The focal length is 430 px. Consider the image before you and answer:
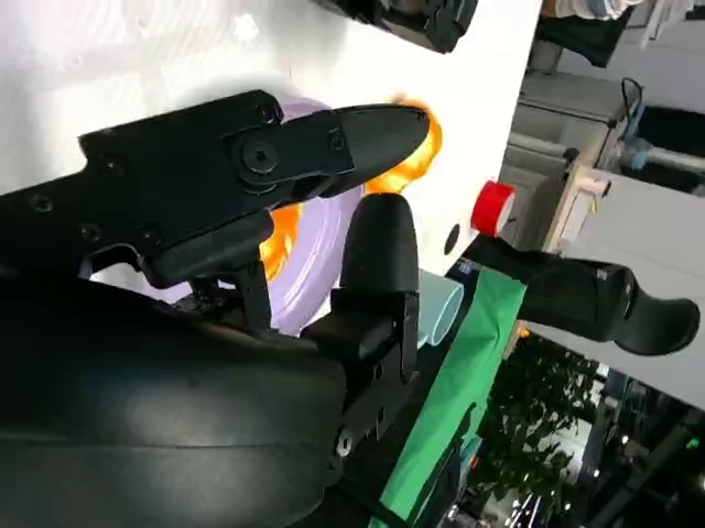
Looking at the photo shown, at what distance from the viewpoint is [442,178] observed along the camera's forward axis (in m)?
0.577

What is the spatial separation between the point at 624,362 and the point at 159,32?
8.940 feet

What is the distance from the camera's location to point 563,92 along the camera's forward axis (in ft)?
7.645

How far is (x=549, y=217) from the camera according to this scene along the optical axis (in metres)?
2.096

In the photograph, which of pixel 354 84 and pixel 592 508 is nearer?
pixel 354 84

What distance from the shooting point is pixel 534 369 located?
3982 mm

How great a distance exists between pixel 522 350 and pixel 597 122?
2.447m

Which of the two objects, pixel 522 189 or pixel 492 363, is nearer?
pixel 492 363

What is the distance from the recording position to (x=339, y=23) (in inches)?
11.53

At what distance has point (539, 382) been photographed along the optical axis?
13.028 ft

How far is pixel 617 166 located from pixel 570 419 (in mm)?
2685

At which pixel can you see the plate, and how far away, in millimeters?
(320, 265), 367 millimeters

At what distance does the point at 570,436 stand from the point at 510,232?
9.624 ft

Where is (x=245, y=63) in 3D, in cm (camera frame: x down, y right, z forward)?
(-11.6, -6.1, 24.1)

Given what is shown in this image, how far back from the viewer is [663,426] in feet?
13.384

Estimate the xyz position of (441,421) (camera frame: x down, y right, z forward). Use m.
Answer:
(0.320, 0.183, 0.894)

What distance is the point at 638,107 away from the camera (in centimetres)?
220.1

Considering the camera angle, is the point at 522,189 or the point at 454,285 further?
the point at 522,189

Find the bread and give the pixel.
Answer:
(414, 166)
